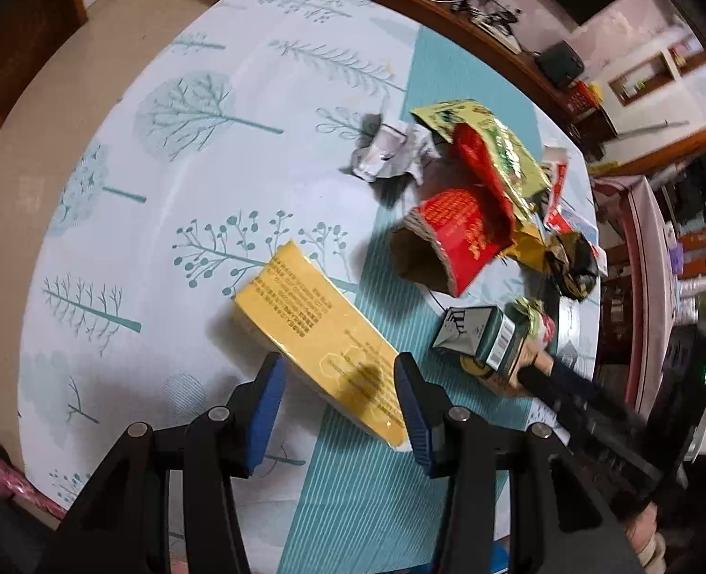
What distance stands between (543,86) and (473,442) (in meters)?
1.925

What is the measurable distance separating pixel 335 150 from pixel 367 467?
23.8cm

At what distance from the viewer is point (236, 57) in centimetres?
19.1

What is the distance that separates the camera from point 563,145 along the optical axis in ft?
1.175

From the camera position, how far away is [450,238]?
0.166 meters

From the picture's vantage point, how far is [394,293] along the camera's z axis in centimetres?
20.0

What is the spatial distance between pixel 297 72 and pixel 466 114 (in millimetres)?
168

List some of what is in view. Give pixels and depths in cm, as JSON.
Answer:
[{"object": "yellow carton", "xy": [321, 338], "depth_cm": 14.3}, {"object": "worktop", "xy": [129, 212], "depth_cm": 14.9}]

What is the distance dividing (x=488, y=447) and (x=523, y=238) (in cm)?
22.9

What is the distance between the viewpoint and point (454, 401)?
0.209 m

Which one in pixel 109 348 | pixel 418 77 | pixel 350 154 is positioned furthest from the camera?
pixel 418 77

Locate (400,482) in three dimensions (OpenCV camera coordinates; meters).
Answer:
(0.039, 0.155, 0.187)

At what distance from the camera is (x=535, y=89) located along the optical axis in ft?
3.731

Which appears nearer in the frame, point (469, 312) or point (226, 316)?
point (226, 316)

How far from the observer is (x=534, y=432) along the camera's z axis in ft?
0.219

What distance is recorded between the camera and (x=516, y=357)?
0.178 m

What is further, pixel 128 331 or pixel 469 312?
pixel 469 312

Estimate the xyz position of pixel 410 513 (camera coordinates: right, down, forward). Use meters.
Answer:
(0.051, 0.194, 0.187)
